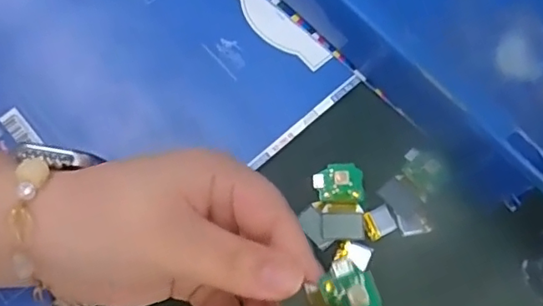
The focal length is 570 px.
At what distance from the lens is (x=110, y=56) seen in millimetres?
332

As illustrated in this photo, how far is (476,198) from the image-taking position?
30.5 cm

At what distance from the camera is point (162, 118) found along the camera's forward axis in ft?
1.055

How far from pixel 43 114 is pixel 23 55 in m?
0.041

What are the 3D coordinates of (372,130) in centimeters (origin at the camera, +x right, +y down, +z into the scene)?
(5.5, -1.2, 31.4)

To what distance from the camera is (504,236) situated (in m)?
0.301

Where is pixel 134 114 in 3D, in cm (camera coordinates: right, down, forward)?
(-7.7, -2.1, 32.3)

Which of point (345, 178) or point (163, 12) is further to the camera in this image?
point (163, 12)

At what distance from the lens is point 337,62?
1.067ft

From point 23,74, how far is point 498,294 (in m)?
0.285

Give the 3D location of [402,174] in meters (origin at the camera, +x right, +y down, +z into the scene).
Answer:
(0.070, 0.011, 0.308)

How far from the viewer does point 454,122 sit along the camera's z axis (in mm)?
313

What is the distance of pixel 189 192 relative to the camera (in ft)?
0.754

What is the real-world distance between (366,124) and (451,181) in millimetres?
55

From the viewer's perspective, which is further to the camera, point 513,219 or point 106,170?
point 513,219

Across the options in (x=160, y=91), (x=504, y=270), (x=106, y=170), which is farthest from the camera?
(x=160, y=91)

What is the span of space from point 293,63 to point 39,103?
0.475 ft

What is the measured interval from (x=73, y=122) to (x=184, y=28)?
0.082 meters

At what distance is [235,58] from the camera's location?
32.8cm

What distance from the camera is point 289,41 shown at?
329 mm

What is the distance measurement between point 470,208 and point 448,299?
49 mm

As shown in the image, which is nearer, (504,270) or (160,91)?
(504,270)

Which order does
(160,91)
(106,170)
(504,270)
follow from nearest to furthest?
1. (106,170)
2. (504,270)
3. (160,91)
